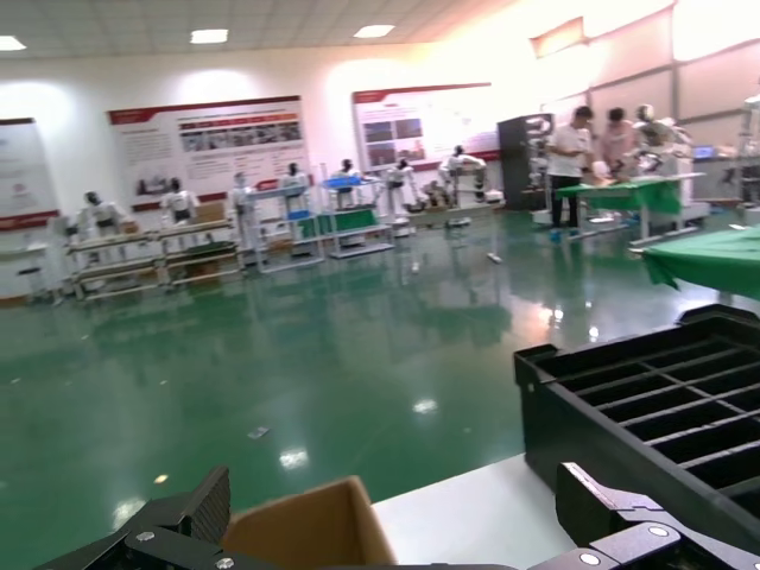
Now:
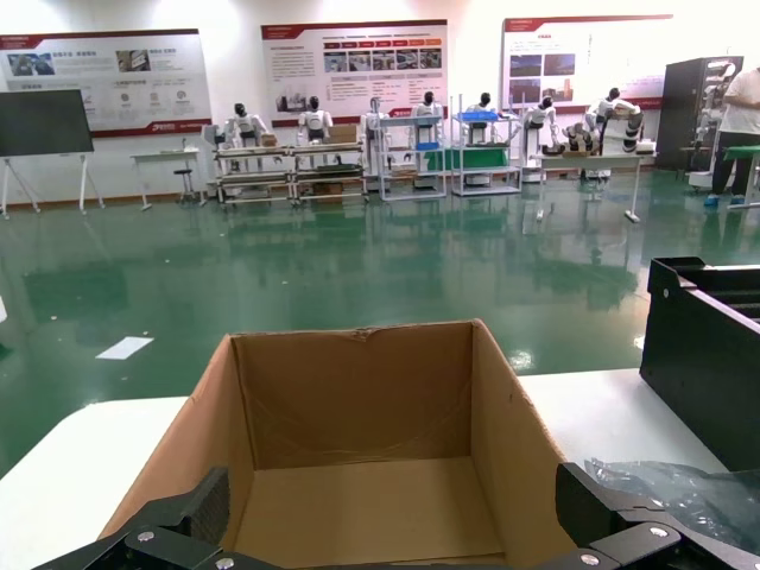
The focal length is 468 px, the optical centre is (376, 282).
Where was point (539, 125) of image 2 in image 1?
[400, 183]
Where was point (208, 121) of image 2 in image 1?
[55, 213]
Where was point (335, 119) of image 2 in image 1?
[200, 197]
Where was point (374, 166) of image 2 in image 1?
[248, 240]
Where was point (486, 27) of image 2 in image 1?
[337, 100]
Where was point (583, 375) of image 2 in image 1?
[475, 474]
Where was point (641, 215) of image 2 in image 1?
[502, 255]
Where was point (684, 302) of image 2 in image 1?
[547, 396]
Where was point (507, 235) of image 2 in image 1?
[389, 290]
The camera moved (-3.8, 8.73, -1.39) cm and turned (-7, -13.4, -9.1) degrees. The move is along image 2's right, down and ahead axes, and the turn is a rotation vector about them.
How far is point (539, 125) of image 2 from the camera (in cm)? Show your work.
Same point in image 1: (400, 183)
Lens distortion: small
Without the rotation = (400, 183) rotated by (7, 13.4, 9.1) degrees = (537, 130)
Parallax in y = 130 - 125 = 5 px, too small to triangulate
Estimated depth ~ 606.6 cm
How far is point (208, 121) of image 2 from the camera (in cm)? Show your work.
Same point in image 1: (55, 213)
Lens distortion: small
Without the rotation = (55, 213) rotated by (7, 13.4, 9.1) degrees = (206, 127)
Parallax in y = 127 - 121 = 6 px, too small to triangulate
Estimated depth ~ 645.7 cm
